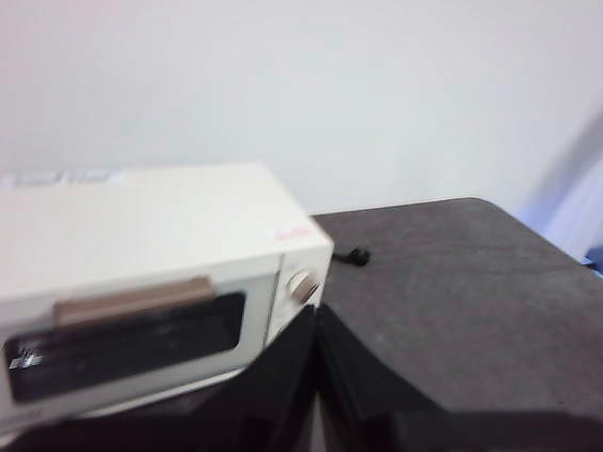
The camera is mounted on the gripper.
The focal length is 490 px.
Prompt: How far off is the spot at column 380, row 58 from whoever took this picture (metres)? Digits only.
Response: 0.874

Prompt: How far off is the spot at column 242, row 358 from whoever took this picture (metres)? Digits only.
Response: 0.585

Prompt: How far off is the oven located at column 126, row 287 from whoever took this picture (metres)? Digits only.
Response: 0.439

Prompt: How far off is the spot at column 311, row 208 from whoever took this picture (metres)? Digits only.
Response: 1.008

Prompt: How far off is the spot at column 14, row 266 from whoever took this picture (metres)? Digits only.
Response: 0.428

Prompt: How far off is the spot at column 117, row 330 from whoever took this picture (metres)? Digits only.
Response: 0.509

